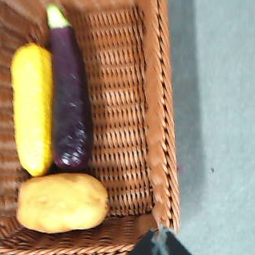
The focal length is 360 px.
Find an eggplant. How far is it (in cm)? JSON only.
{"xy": [68, 97], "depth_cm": 34.7}
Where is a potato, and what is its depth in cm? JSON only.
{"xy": [62, 202], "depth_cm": 32.3}
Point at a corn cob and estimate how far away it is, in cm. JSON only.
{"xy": [33, 109], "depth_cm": 34.3}
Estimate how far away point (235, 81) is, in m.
0.372
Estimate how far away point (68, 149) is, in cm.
34.0
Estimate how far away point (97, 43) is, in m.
0.391
